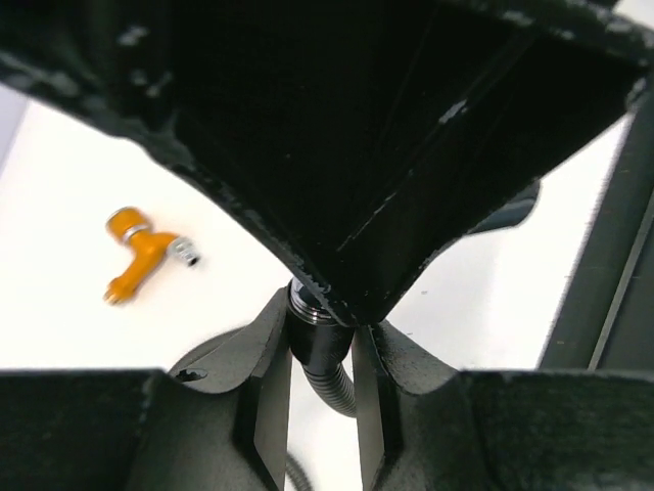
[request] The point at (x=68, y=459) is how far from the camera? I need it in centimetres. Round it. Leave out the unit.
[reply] 3
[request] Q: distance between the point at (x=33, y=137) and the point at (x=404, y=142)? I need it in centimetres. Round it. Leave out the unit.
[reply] 65
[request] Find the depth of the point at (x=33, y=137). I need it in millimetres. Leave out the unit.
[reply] 539
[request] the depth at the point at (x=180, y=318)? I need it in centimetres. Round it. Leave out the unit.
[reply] 42
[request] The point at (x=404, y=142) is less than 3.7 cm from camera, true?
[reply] no
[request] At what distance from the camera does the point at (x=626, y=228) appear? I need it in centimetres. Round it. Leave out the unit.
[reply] 30
